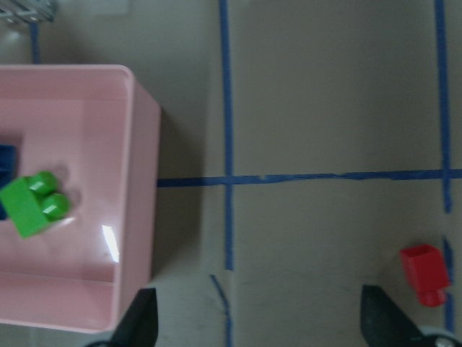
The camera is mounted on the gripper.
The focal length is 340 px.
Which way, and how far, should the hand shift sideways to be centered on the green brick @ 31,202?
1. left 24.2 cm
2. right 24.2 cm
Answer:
1
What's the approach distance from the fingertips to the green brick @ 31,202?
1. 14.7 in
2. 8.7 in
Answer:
2
